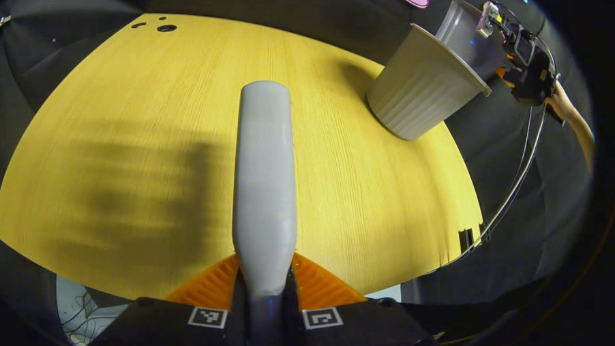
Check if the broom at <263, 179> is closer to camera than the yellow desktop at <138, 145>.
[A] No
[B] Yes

[B] Yes

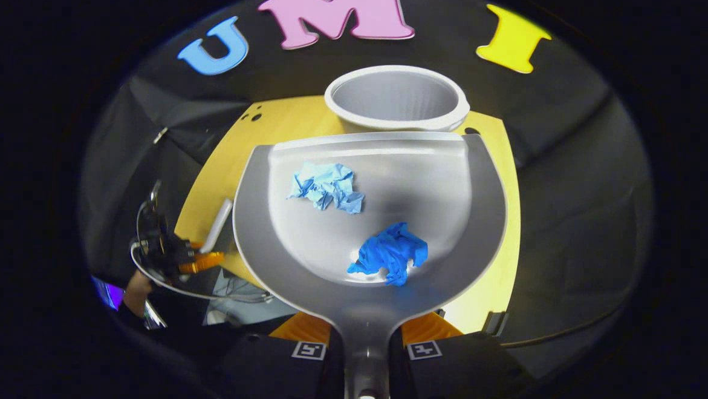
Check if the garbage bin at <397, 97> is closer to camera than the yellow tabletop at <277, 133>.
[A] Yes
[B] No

[A] Yes

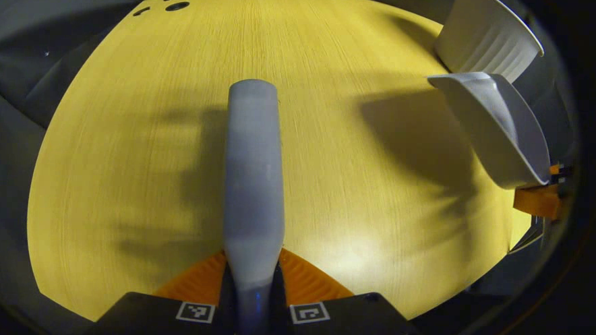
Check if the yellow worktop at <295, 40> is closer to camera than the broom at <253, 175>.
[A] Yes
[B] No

[B] No

